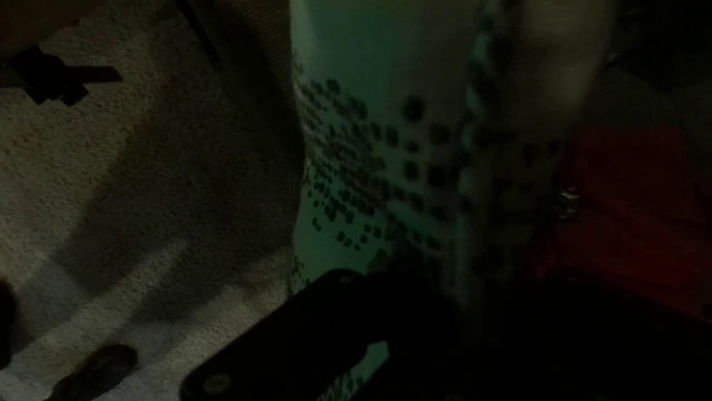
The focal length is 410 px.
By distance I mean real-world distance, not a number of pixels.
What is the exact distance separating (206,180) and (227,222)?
4.84 inches

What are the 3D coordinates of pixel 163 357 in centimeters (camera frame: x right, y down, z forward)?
(-57.4, 45.5, 120.3)

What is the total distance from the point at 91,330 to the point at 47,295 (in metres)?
0.150

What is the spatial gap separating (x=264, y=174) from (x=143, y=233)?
0.361 meters

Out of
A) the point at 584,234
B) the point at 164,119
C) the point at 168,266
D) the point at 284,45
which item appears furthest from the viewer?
the point at 168,266

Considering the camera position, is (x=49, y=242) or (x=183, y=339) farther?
(x=183, y=339)

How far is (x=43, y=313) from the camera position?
112.6 centimetres

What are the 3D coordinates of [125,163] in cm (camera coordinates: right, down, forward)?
(-57.5, -9.7, 100.9)

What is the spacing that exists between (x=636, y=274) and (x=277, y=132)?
0.558 metres

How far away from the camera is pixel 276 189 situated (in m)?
1.059

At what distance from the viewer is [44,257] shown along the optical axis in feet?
3.519

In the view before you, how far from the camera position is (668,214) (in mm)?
568

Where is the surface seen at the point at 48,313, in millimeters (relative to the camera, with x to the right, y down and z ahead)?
(-856, 307, 1128)

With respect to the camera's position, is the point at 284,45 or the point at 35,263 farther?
the point at 35,263

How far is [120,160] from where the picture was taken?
3.302 feet

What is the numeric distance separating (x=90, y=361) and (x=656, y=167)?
4.687 feet

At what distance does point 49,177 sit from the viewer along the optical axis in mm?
1006

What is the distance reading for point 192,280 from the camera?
1.126m

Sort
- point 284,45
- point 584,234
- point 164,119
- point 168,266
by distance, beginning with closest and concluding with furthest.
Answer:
point 284,45, point 584,234, point 164,119, point 168,266

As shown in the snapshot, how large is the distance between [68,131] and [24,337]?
625 mm

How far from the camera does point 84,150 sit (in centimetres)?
99.2

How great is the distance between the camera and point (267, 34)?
55.0 cm

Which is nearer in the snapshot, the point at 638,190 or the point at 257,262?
the point at 638,190
